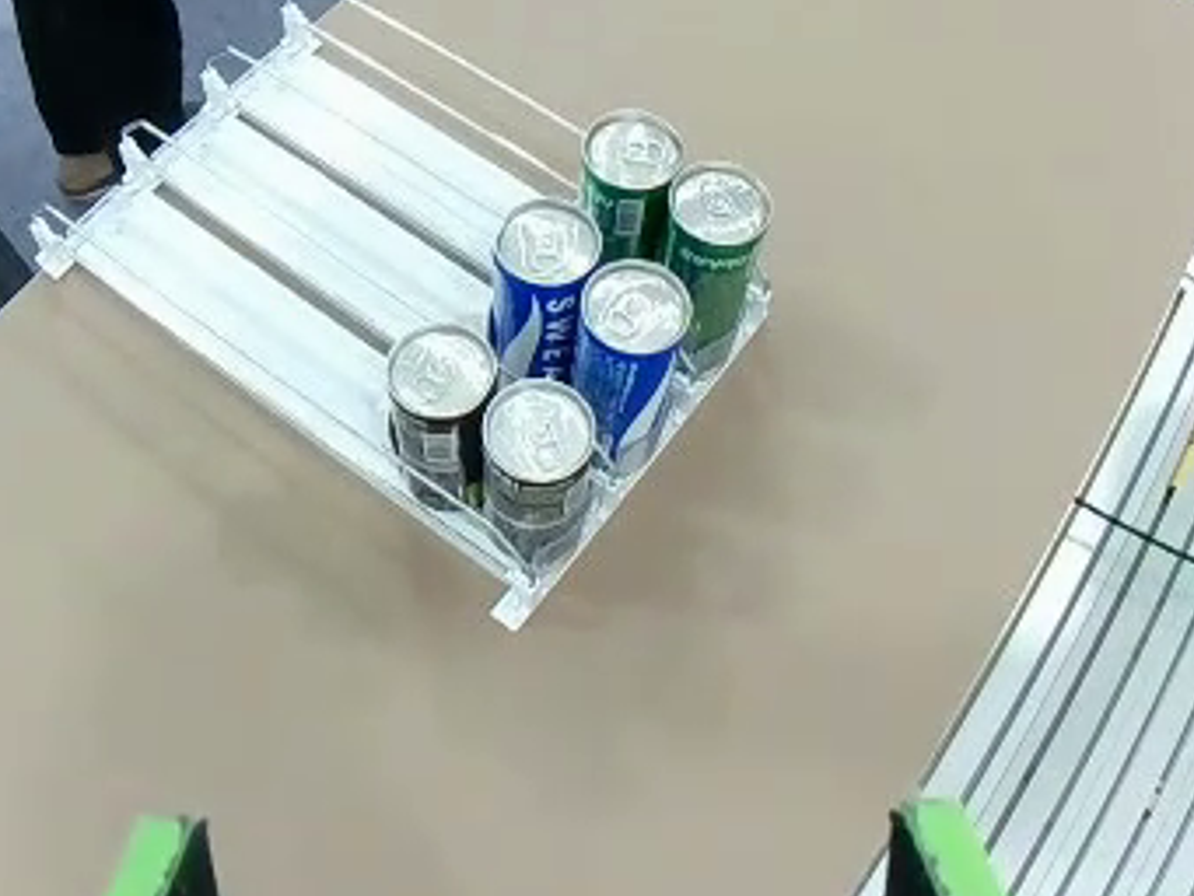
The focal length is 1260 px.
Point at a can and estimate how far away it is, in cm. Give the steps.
Location: (632, 306)
Opposite edges: (580, 357), (673, 377)
Size in pixels = √((673 − 580)² + (377 − 357)²) = 95 px
True size ≈ 4.5 cm
Depth = focal length × true size ÷ size in pixels = 1260 × 4.5 ÷ 95 = 59.7 cm
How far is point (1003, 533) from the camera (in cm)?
69.9
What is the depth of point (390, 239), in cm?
75.6
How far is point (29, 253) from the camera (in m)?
1.777
